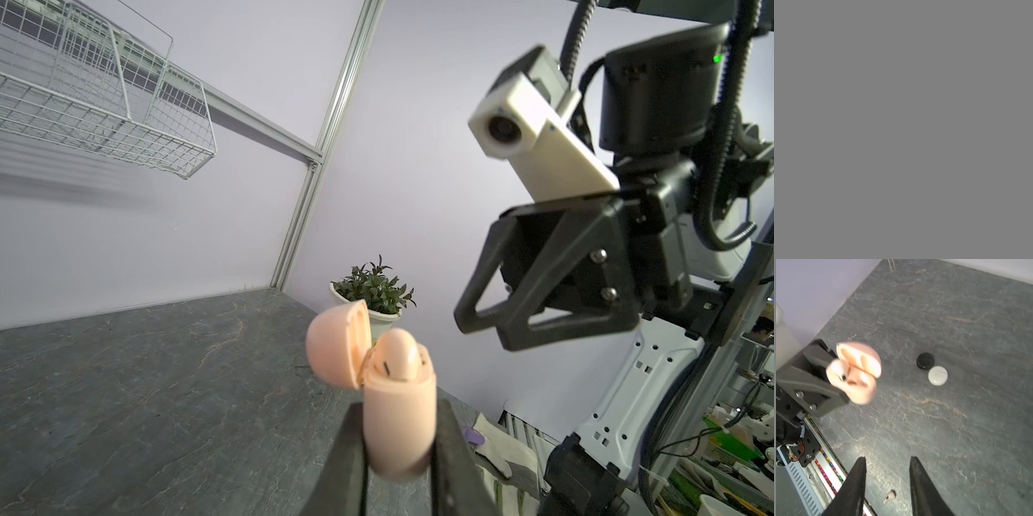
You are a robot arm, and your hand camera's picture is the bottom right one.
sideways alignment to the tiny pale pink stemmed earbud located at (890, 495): Right by 1.0 cm.
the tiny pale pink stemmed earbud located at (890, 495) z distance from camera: 33.6 cm.
